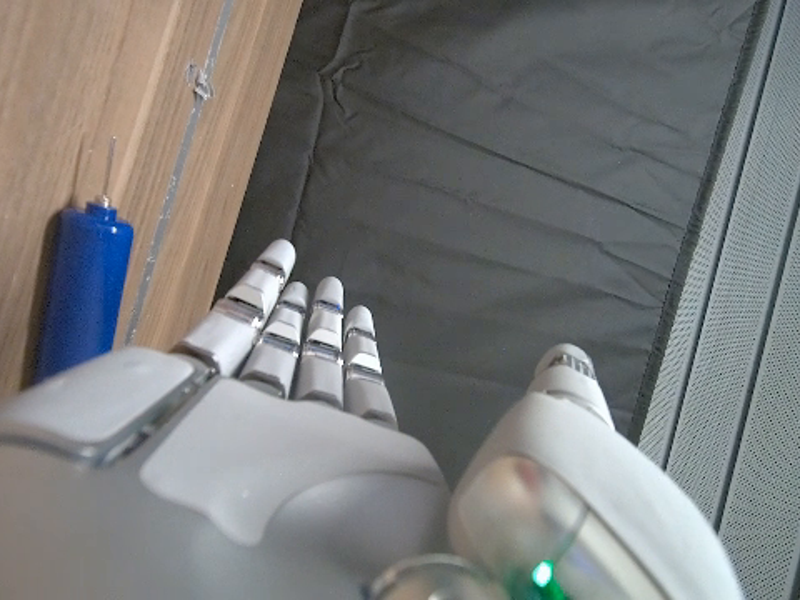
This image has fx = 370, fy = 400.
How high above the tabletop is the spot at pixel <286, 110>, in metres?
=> Its height is 0.024 m.
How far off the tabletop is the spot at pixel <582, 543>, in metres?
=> Its height is 0.179 m.
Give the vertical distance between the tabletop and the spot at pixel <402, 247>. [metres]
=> It's 0.269 m up.
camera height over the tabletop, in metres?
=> It's 0.137 m up.
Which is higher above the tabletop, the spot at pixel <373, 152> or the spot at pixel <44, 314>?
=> The spot at pixel <373, 152> is higher.
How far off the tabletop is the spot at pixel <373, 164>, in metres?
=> Its height is 0.181 m.
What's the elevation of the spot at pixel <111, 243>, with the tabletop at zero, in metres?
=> It's 0.029 m up.
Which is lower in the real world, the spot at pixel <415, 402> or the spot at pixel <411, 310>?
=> The spot at pixel <411, 310> is lower.
